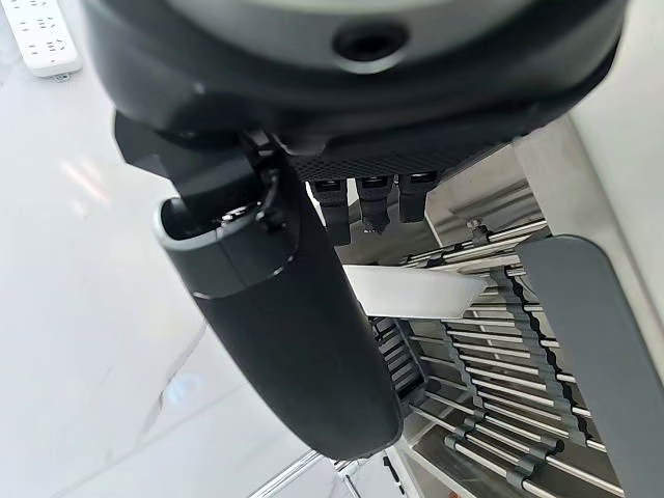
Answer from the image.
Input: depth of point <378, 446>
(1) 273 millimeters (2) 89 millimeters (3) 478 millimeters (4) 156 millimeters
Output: 2
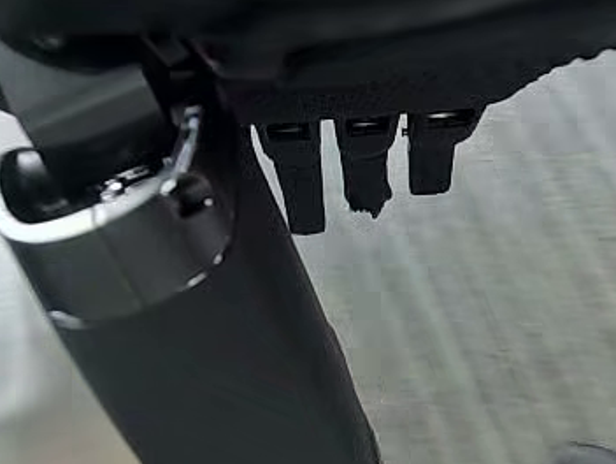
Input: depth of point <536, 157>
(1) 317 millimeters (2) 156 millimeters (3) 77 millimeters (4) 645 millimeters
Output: 4
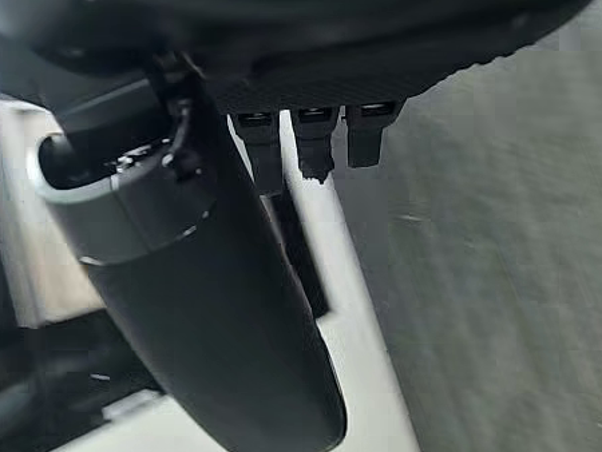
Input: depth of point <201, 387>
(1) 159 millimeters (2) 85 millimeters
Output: 2
